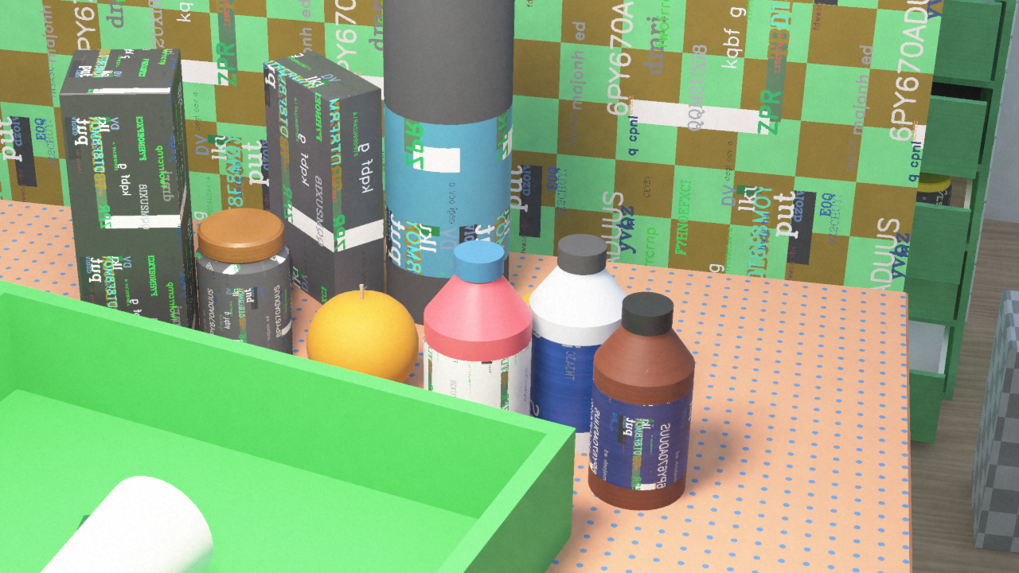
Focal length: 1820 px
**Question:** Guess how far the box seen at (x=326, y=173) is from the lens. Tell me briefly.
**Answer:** Its depth is about 1.25 metres.

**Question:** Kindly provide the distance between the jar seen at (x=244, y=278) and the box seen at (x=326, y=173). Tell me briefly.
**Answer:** Approximately 0.11 metres.

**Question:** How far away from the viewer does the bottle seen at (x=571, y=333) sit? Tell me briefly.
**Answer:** Roughly 1.10 metres from the viewpoint.

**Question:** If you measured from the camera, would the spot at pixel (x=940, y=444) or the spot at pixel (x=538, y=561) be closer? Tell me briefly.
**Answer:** The spot at pixel (x=538, y=561) is closer to the camera.

